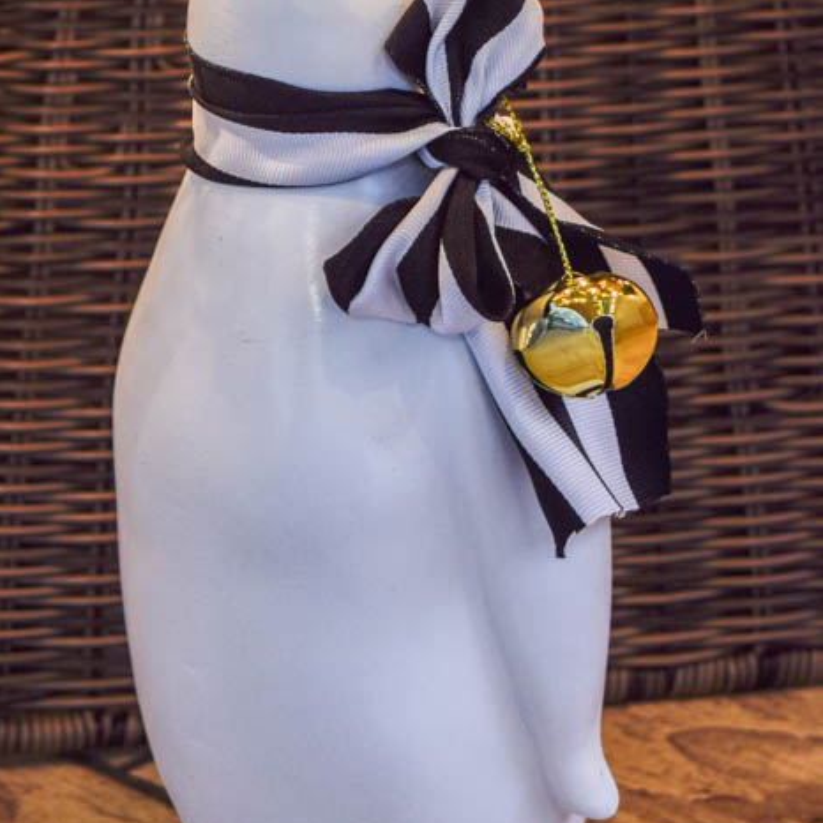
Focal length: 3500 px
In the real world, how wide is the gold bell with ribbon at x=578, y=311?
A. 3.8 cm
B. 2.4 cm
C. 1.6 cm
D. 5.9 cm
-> A. 3.8 cm
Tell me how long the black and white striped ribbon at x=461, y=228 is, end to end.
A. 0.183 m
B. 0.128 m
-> A. 0.183 m
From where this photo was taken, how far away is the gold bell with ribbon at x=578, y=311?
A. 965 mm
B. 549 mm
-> A. 965 mm
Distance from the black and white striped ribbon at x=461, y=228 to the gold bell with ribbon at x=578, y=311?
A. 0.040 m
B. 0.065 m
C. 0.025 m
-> A. 0.040 m
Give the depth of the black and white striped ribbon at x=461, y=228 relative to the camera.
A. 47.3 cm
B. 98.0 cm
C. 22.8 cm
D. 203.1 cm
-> B. 98.0 cm
